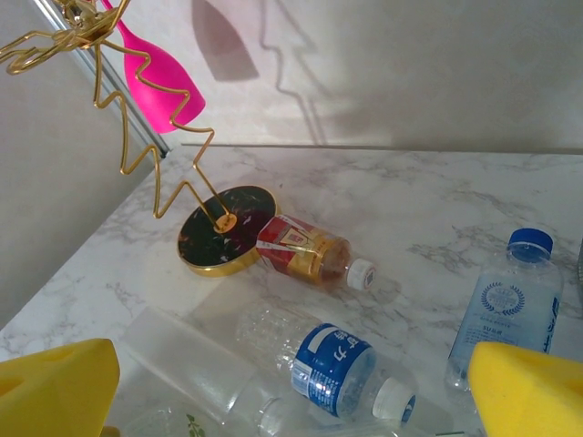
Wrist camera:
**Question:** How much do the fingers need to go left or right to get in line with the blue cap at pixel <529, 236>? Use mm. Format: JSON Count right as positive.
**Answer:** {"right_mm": 203}

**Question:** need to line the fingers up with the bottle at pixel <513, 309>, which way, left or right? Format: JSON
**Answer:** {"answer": "right"}

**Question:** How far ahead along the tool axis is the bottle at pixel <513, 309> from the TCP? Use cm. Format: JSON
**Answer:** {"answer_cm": 14.1}

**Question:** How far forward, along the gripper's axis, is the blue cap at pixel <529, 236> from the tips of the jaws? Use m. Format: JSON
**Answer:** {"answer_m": 0.206}

